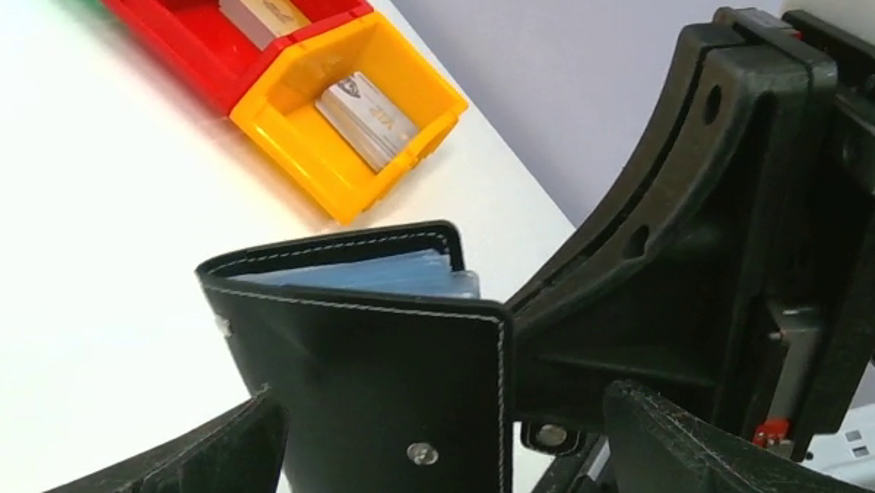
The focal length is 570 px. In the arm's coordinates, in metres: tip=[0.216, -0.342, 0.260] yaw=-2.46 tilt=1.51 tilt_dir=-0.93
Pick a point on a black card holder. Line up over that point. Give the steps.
Black card holder: at (390, 385)
Where the gripper would land: (446, 395)
Offset right in the picture: about -0.014 m
Offset up in the picture: about 0.001 m
Picture right, in the arm's axes = (cos(yaw), sin(yaw)) = (cos(-2.46), sin(-2.46)) = (-0.777, -0.630)
Picture up, in the arm's axes = (-sin(yaw), cos(yaw)) = (0.630, -0.777)
Move = offset right * picture right + offset up * picture up = -0.014 * (-0.777, -0.630) + 0.001 * (0.630, -0.777) = (0.012, 0.008) m
Target = tip + move = (0.216, -0.342) + (0.012, 0.008) = (0.228, -0.334) m
Length of the move = sqrt(0.012^2 + 0.008^2) = 0.014 m
Already lined up (within 0.02 m)? 0.014 < 0.02, so yes
